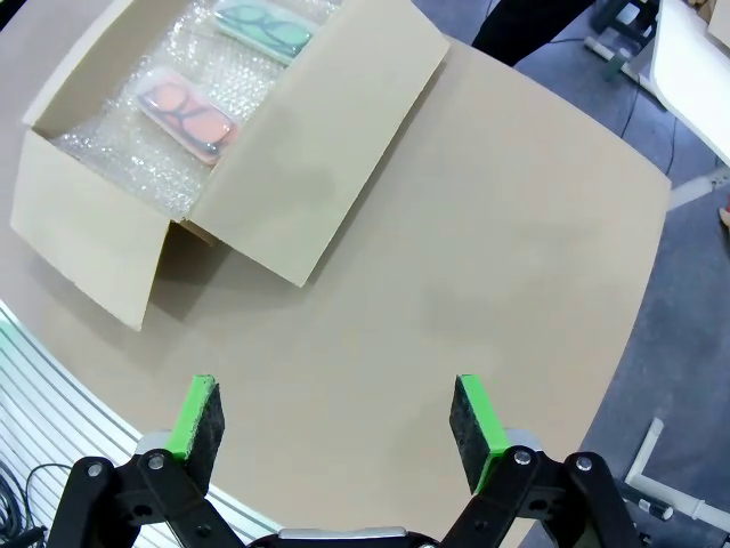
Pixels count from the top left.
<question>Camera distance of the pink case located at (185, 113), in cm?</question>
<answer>roughly 43.2 centimeters</answer>
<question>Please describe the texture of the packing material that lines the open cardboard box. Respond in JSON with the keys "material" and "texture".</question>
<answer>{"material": "clear bubble wrap", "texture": "bumpy"}</answer>
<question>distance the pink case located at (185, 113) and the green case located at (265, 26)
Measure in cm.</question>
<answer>roughly 14.4 centimeters</answer>
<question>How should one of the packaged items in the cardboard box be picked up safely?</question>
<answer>Grip it gently by its opposite sides and lift it straight up, clear of the box flaps.</answer>
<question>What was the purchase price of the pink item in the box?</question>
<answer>The photo cannot show that.</answer>
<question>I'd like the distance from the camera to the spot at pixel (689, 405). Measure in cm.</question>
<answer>roughly 119.4 centimeters</answer>
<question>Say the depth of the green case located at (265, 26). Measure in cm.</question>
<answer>roughly 42.9 centimeters</answer>
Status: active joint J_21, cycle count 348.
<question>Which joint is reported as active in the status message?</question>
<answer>J_21</answer>
